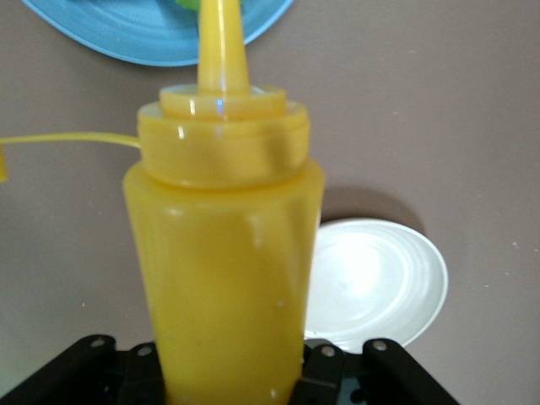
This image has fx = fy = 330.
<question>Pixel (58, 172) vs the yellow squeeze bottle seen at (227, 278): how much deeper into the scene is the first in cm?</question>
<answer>18.2 centimeters</answer>
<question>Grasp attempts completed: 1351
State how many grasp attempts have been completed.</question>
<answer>1351 grasp attempts</answer>
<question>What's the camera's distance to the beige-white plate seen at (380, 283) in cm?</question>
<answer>33.0 centimeters</answer>
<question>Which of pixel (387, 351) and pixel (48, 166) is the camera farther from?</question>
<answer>Pixel (48, 166)</answer>
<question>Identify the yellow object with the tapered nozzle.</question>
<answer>It is a yellow plastic squeeze bottle.</answer>
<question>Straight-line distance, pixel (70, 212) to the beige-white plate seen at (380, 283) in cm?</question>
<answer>29.2 centimeters</answer>
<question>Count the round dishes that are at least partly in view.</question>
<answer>There are two round dishes in view.</answer>
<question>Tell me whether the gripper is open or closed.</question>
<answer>The gripper's jaws are open, with a yellow squeeze bottle between them.</answer>
